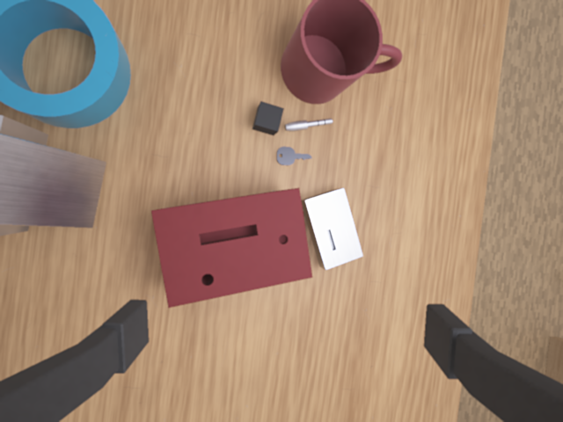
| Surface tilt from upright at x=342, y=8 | 0° |
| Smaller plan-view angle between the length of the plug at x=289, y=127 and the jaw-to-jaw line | 11° |
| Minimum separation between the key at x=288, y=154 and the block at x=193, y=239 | 3 centimeters |
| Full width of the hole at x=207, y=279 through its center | 1 centimeter |
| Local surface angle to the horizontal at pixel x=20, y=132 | 90° |
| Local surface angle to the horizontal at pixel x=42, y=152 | 59° |
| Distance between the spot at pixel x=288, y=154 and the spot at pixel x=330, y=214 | 8 centimeters |
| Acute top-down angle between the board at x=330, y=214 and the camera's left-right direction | 73° |
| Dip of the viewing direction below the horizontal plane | 78° |
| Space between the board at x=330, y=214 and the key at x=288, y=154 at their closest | 4 centimeters |
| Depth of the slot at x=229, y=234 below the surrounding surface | 2 centimeters |
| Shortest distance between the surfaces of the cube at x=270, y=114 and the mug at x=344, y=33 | 3 centimeters |
